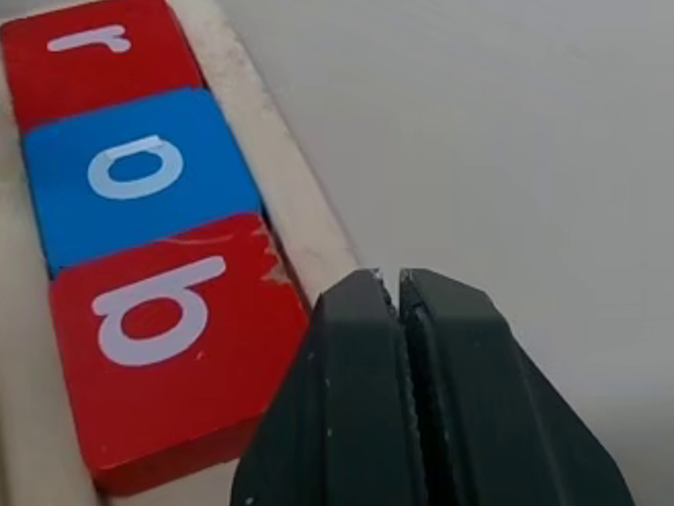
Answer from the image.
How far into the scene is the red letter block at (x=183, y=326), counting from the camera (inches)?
4.1
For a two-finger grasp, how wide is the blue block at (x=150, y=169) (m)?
0.032
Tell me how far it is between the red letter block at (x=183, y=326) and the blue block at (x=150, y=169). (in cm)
3.0
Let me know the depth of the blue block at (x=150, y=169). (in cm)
12.3
